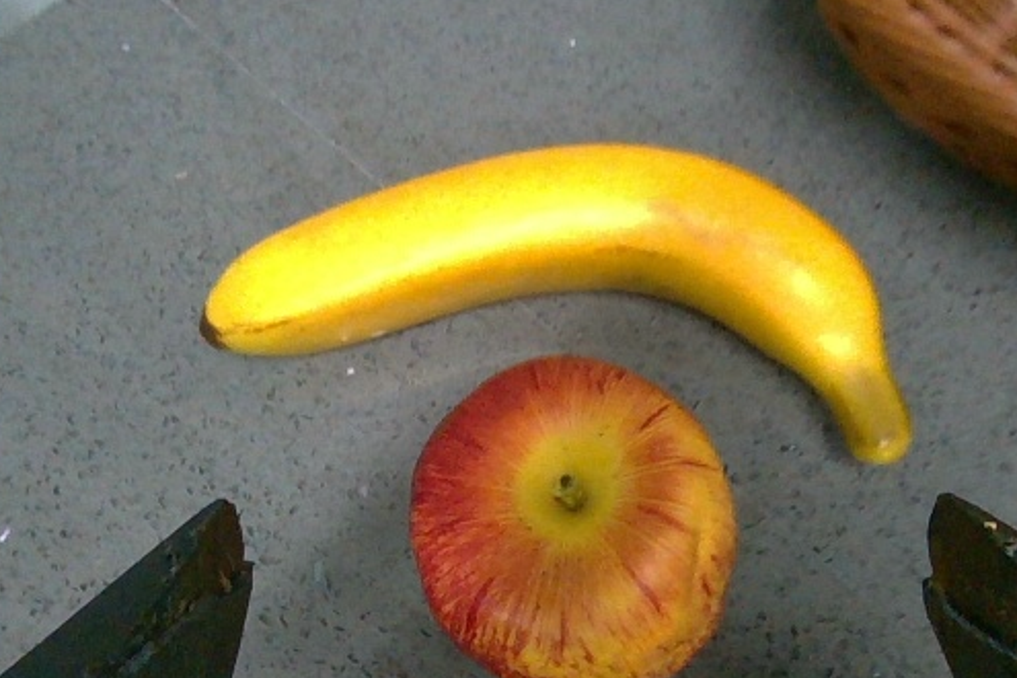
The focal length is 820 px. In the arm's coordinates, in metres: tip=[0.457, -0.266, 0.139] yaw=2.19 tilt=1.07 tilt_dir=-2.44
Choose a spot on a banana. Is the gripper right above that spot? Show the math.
Banana: pixel (689, 231)
Spot straight below the gripper: (580, 606)
Gap right in the image ≈ 0.032 m
Gap up in the image ≈ 0.100 m
Image right, in the arm's axes = (cos(yaw), sin(yaw)) = (cos(2.19), sin(2.19)) = (-0.580, 0.814)
Image up, in the arm's axes = (-sin(yaw), cos(yaw)) = (-0.814, -0.580)
Move = gap right × image right + gap up × image up = 0.032 × (-0.580, 0.814) + 0.100 × (-0.814, -0.580) = (-0.100, -0.032) m
New position = tip + move = (0.457, -0.266) + (-0.100, -0.032) = (0.357, -0.298) m
Distance to move = √((-0.100)² + (-0.032)²) = 0.105 m
Lined up (within 0.02 m)? 0.105 ≥ 0.02, so no
